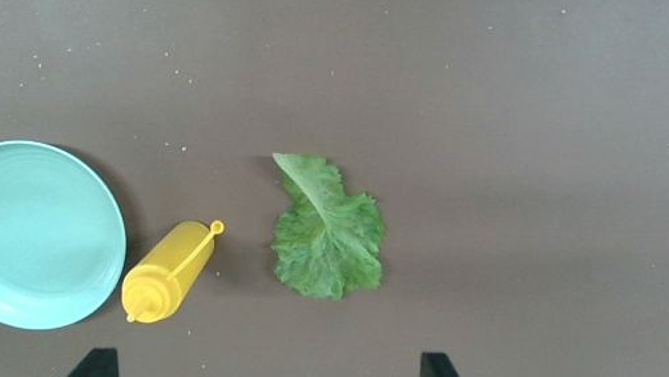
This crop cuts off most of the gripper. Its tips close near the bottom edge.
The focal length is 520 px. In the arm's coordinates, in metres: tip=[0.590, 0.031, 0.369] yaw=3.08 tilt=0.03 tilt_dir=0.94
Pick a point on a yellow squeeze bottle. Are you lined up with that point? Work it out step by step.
Yellow squeeze bottle: at (154, 288)
Spot straight below the gripper: (299, 188)
Offset right in the picture ≈ -0.109 m
Offset up in the picture ≈ -0.057 m
Picture right, in the arm's axes = (cos(yaw), sin(yaw)) = (cos(3.08), sin(3.08)) = (-0.998, 0.062)
Picture up, in the arm's axes = (-sin(yaw), cos(yaw)) = (-0.062, -0.998)
Move = offset right × picture right + offset up × picture up = -0.109 × (-0.998, 0.062) + (-0.057) × (-0.062, -0.998) = (0.112, 0.050) m
Goal = tip + move = (0.590, 0.031) + (0.112, 0.050) = (0.702, 0.081) m
Distance to move = √(0.112² + 0.050²) = 0.123 m
Lined up (within 0.02 m)? 0.123 ≥ 0.02, so no
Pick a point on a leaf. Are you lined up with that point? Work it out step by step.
Leaf: at (329, 233)
Spot straight below the gripper: (299, 188)
Offset right in the picture ≈ 0.028 m
Offset up in the picture ≈ -0.050 m
Picture right, in the arm's axes = (cos(yaw), sin(yaw)) = (cos(3.08), sin(3.08)) = (-0.998, 0.062)
Picture up, in the arm's axes = (-sin(yaw), cos(yaw)) = (-0.062, -0.998)
Move = offset right × picture right + offset up × picture up = 0.028 × (-0.998, 0.062) + (-0.050) × (-0.062, -0.998) = (-0.025, 0.052) m
Goal = tip + move = (0.590, 0.031) + (-0.025, 0.052) = (0.565, 0.083) m
Distance to move = √((-0.025)² + 0.052²) = 0.058 m
Lined up (within 0.02 m)? 0.058 ≥ 0.02, so no
